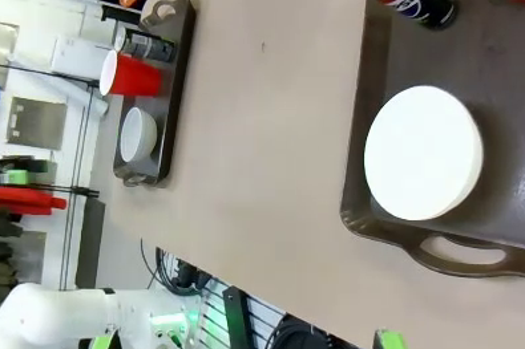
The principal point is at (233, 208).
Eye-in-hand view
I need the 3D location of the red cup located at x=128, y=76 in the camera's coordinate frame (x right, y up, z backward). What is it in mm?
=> (-217, 273, -955)
